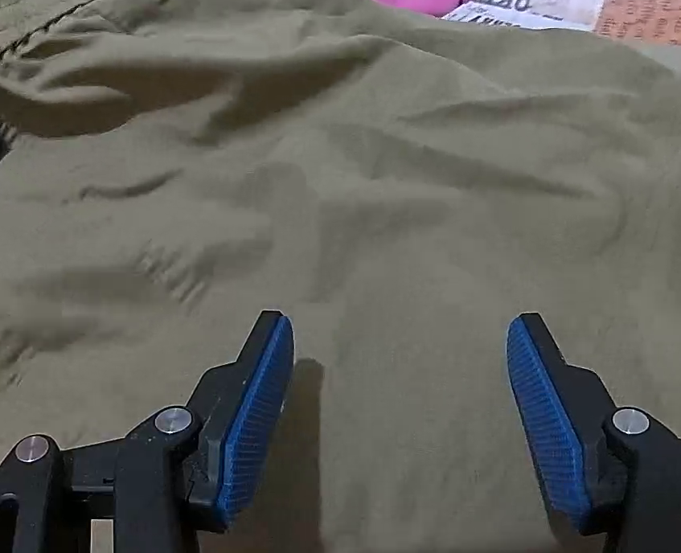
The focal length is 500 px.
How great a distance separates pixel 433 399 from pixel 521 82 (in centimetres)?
12.2

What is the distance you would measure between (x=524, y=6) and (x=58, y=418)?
32.5cm

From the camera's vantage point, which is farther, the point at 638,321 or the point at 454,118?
the point at 454,118

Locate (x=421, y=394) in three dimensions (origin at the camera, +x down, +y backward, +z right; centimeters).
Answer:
(3.1, -12.8, 2.1)

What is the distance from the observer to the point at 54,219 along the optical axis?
168 millimetres

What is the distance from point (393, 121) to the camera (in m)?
0.172

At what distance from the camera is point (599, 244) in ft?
0.452

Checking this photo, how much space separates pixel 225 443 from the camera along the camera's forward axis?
0.081 m

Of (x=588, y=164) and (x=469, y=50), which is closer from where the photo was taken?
(x=588, y=164)

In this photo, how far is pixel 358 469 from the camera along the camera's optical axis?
4.69 inches

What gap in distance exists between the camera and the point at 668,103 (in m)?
0.146

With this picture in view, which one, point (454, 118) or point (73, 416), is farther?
point (454, 118)

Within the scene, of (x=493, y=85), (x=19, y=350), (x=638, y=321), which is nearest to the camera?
(x=638, y=321)

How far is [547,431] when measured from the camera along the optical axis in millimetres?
86

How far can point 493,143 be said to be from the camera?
16.0 cm

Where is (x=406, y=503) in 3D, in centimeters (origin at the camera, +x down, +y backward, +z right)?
(5.7, -11.3, 1.5)

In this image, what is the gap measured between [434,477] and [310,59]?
0.154 m

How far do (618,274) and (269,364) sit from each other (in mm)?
103

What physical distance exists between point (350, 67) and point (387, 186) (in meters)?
0.057

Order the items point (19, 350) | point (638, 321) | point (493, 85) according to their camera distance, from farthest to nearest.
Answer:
1. point (493, 85)
2. point (19, 350)
3. point (638, 321)

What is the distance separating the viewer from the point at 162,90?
187 mm

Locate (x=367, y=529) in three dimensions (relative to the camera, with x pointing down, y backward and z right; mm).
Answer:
(62, -111, 5)

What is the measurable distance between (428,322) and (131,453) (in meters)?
0.090
